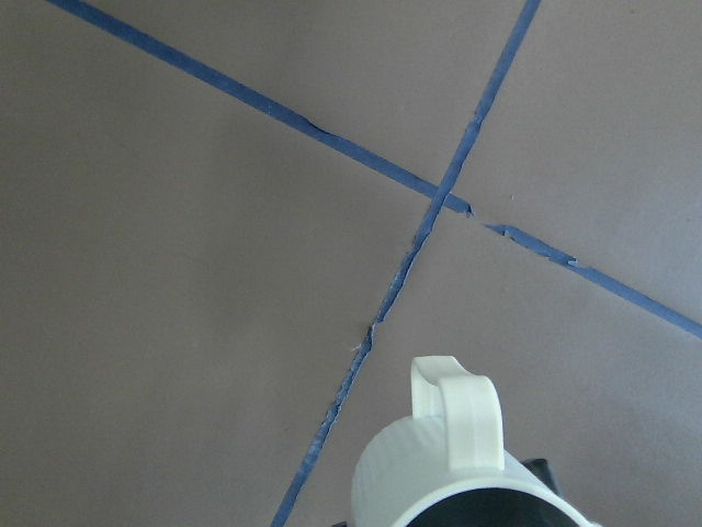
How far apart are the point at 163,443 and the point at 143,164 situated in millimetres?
194

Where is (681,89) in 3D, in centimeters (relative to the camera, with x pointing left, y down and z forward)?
(-25.6, -13.7, 39.4)

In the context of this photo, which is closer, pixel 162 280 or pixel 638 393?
pixel 162 280

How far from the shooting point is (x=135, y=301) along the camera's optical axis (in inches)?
13.51

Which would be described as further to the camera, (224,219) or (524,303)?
(524,303)

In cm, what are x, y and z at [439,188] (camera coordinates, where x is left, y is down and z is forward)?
(-6.4, -5.7, 36.9)

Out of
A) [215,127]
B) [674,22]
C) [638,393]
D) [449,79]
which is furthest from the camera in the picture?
[638,393]

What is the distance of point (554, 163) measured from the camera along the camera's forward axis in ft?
1.26

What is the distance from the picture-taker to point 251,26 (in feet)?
1.08

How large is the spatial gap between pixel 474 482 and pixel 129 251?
0.26 meters

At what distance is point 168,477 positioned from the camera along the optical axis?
367 mm

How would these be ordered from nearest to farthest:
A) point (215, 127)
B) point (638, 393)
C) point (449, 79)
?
point (215, 127), point (449, 79), point (638, 393)

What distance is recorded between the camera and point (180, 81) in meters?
0.33

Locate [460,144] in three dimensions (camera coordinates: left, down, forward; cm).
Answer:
(-7.8, -8.8, 36.7)

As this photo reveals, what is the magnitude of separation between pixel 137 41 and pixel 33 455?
0.28 metres

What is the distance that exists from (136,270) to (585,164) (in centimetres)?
33.5

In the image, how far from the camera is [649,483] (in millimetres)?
451

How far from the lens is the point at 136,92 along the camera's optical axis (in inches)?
12.69

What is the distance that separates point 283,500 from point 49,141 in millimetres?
298

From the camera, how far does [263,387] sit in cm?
36.9

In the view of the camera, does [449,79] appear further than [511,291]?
No

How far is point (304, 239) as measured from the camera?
14.07 inches

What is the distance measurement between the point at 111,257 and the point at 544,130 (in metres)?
0.32
